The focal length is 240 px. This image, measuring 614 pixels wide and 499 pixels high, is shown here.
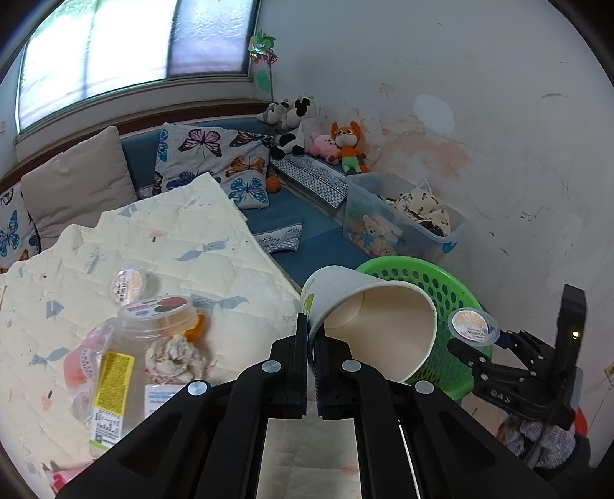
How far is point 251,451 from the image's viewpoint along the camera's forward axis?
44 millimetres

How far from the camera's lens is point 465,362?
17.8 cm

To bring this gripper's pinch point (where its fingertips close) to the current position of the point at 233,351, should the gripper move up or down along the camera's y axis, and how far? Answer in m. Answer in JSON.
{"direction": "down", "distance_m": 0.067}

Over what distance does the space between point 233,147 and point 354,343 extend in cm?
114.3

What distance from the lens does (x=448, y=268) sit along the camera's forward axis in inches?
35.01

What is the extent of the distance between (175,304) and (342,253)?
2.390 feet

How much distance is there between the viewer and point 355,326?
164 mm

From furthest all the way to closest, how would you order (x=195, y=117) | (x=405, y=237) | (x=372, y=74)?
1. (x=195, y=117)
2. (x=372, y=74)
3. (x=405, y=237)

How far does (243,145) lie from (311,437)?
1.201 meters

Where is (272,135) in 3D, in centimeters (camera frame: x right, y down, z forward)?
(-19.7, -72.8, 122.2)

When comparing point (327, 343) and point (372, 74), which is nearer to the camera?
point (327, 343)

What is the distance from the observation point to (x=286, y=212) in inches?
41.91

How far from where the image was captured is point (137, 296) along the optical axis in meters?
0.243

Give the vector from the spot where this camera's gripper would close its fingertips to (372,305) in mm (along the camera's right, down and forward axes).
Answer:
(46, -4, 29)

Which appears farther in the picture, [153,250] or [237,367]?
[153,250]

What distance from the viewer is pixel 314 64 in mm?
1019

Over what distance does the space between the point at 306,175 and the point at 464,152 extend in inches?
28.81

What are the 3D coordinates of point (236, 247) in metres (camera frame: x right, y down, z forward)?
(-0.114, -0.023, 0.372)

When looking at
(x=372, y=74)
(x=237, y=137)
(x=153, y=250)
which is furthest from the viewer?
(x=237, y=137)

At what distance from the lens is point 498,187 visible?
24.33 inches

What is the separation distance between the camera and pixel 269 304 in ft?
0.984

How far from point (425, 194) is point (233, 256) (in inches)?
27.80

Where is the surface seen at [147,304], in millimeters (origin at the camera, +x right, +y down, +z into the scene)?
(-175, 48, 214)

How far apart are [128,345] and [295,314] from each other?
200mm

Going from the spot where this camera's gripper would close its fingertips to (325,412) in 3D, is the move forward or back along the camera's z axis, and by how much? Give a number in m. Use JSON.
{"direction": "back", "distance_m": 0.065}

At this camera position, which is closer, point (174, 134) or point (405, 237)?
point (405, 237)

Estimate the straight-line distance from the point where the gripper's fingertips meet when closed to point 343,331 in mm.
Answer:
48
